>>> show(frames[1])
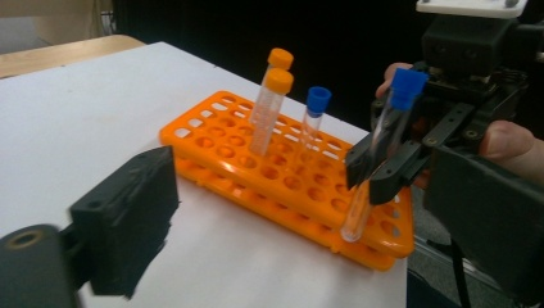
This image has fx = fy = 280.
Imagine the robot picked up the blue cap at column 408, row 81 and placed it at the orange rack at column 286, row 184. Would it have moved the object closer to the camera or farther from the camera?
Farther
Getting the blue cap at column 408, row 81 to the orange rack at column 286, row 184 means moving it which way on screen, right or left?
Left
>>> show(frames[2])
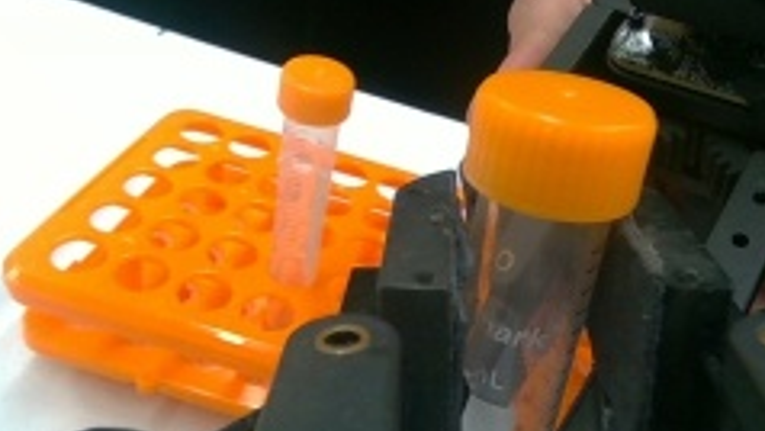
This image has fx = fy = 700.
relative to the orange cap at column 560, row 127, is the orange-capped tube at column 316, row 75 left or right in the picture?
Left
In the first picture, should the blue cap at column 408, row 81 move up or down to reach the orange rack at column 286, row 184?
Down
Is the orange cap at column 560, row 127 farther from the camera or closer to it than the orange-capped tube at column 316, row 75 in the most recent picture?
Closer
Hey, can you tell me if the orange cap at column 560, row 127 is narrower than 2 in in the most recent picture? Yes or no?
Yes
